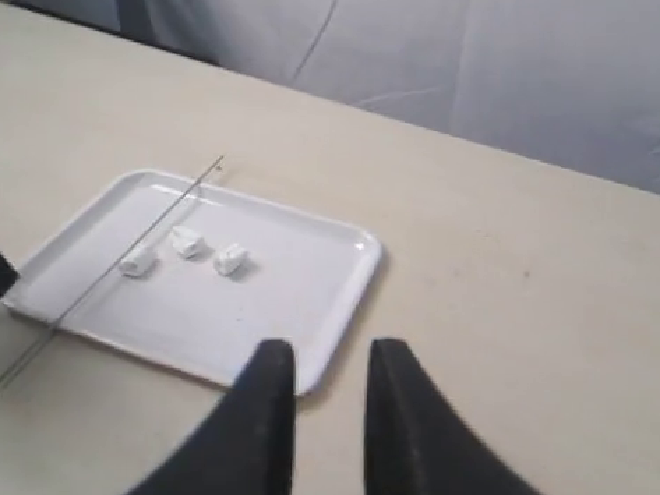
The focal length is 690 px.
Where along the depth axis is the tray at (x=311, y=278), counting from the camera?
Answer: 563 millimeters
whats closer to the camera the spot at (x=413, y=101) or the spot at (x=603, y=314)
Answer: the spot at (x=603, y=314)
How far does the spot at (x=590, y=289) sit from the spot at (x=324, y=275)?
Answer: 220 millimeters
